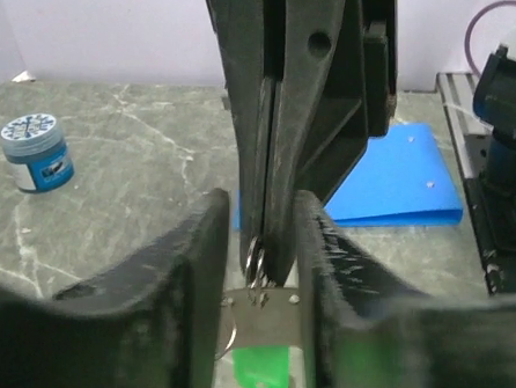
Measured from the camera, is the green-tagged key farther or closer than the small blue jar? Closer.
For the small blue jar, the stationary target, which direction must the green-tagged key be moved horizontally in the image? Left.
is the small blue jar down or up from the green-tagged key in the frame Up.
